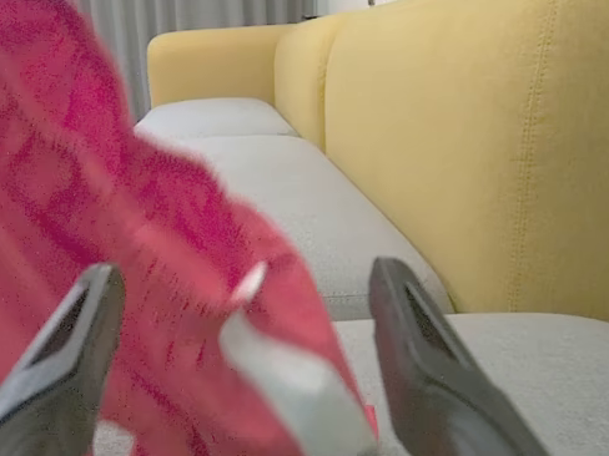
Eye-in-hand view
point 514,132 z distance from camera = 65 centimetres
front-most of point 200,3, point 280,148 = point 280,148
distance between point 280,148 and point 491,193 = 82 centimetres
